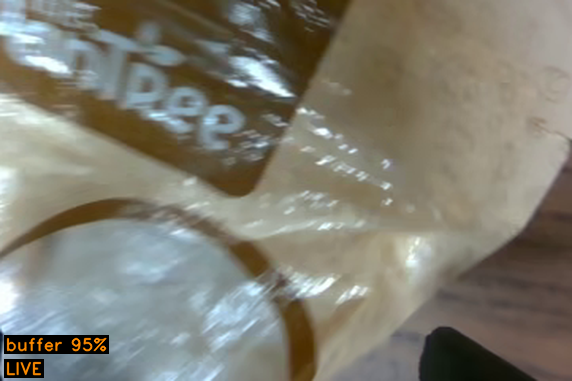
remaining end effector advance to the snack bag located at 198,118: 24 mm
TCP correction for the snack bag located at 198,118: left by 5 mm, then up by 37 mm
